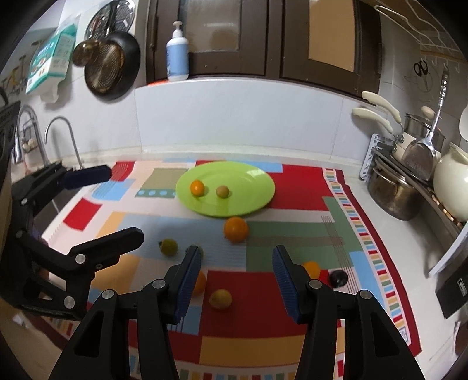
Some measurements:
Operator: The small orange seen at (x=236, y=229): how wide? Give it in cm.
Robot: About 3.9 cm.
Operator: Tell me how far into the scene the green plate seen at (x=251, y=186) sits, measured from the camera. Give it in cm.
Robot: About 41.1 cm.
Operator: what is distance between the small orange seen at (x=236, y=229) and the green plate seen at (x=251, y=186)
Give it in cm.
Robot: About 16.2 cm.
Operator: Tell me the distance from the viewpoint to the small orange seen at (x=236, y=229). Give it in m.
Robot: About 0.272 m.
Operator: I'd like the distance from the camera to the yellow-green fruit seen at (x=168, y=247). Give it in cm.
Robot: About 24.8 cm.
